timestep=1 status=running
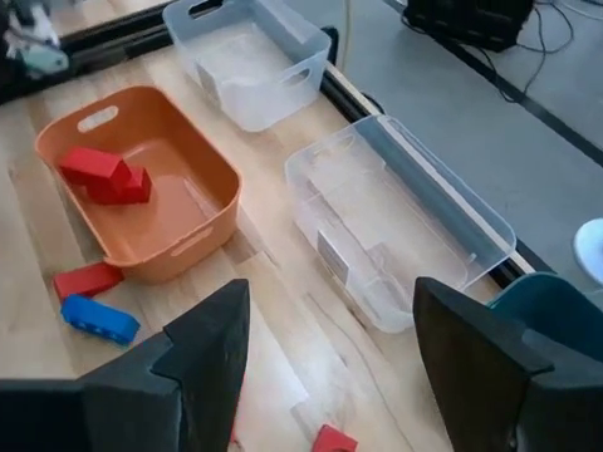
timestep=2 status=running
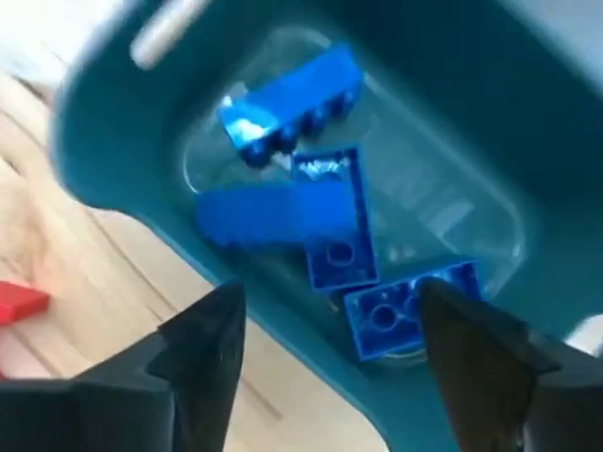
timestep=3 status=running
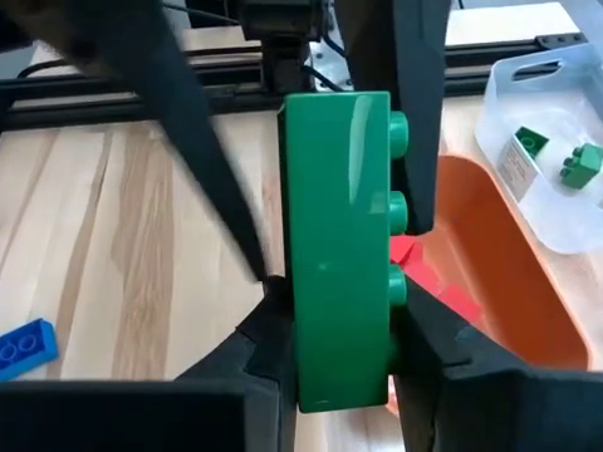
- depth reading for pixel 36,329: 340 millimetres
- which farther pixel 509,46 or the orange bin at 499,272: pixel 509,46
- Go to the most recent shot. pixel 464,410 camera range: 56 millimetres
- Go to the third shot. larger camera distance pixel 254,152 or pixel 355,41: pixel 254,152
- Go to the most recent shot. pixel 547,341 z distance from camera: 304 millimetres
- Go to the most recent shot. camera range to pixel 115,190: 443 millimetres
